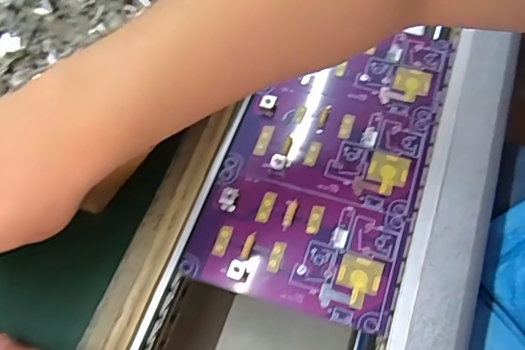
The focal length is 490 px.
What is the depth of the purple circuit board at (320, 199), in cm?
37.3
